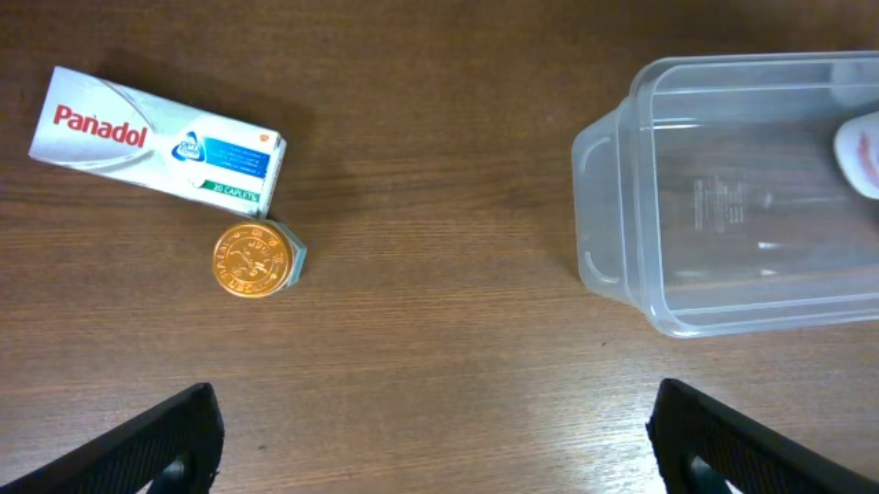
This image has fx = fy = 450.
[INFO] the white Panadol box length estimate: 124 mm.
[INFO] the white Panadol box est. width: 47 mm.
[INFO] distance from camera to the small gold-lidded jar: 227 mm.
